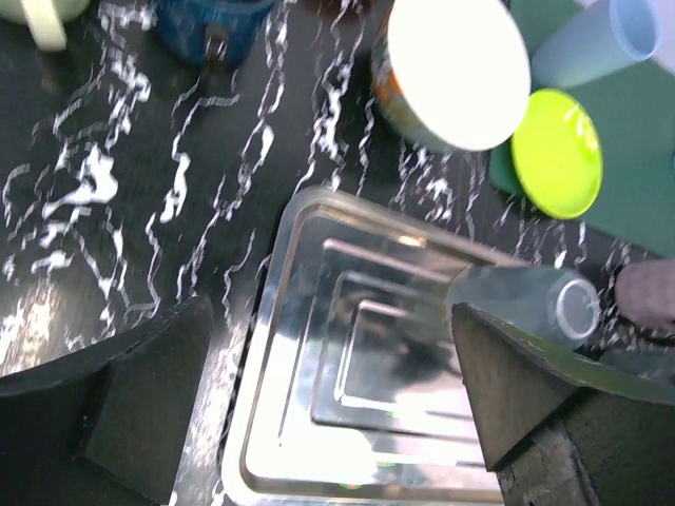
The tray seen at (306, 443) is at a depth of 33.7cm.
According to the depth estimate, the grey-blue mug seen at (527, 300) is 33.1cm from the camera.
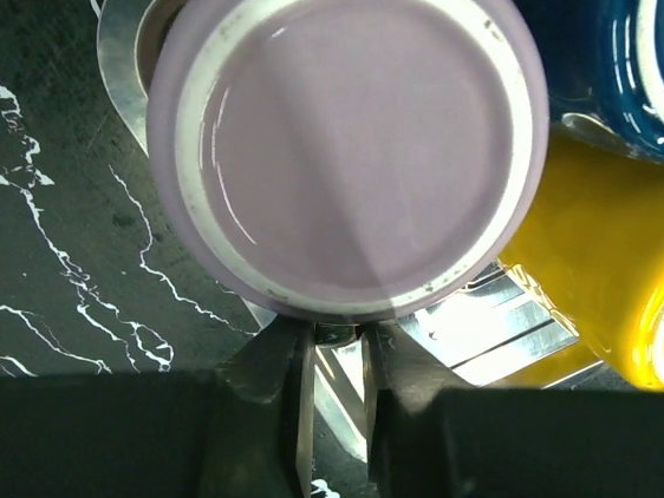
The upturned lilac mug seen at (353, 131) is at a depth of 9.1cm.
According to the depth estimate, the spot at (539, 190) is 17.1cm from the camera.
